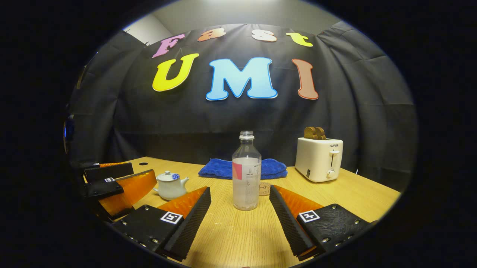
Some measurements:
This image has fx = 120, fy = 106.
gripper opening for the bottle: 53 millimeters
estimated depth of the bottle: 209 millimeters
measured depth of the round coaster: 314 millimeters
